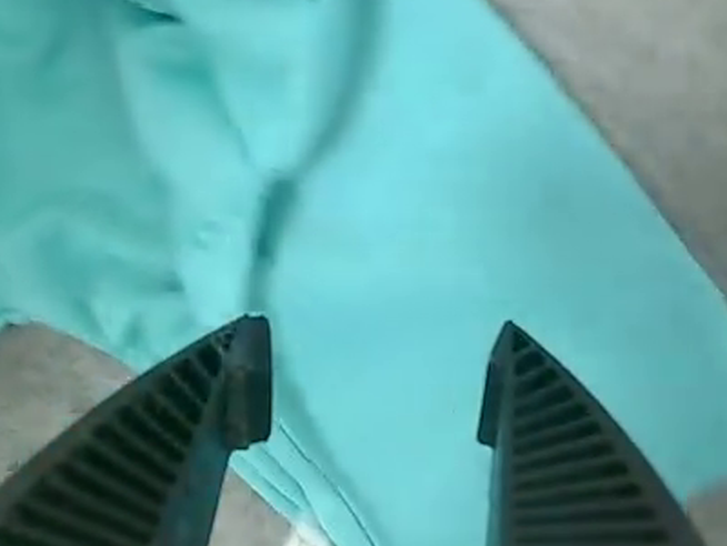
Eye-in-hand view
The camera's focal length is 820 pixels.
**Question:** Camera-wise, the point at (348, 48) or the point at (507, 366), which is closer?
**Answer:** the point at (507, 366)

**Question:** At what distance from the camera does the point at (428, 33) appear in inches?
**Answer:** 9.1 inches

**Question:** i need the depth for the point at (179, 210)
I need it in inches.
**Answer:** 9.4 inches

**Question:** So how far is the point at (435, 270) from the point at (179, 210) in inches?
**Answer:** 3.1 inches

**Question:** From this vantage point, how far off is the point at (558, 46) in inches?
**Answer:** 9.3 inches

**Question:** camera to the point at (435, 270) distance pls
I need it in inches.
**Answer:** 9.9 inches

